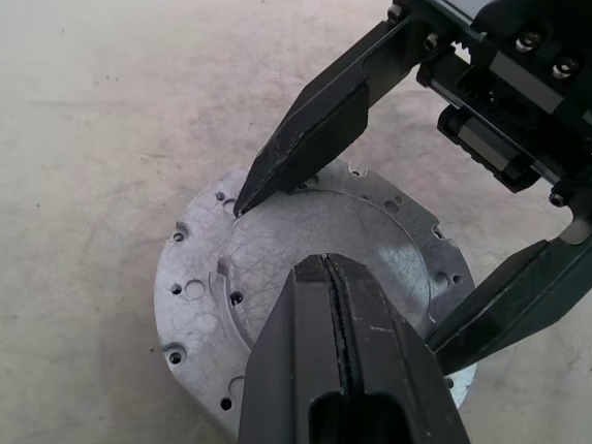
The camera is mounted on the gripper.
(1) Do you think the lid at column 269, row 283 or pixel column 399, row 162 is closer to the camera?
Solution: The lid at column 269, row 283
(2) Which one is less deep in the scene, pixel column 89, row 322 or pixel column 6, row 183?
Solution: Pixel column 89, row 322
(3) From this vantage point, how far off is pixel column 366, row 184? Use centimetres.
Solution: 15.0 centimetres
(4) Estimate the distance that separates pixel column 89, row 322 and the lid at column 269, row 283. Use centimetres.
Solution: 6.8 centimetres
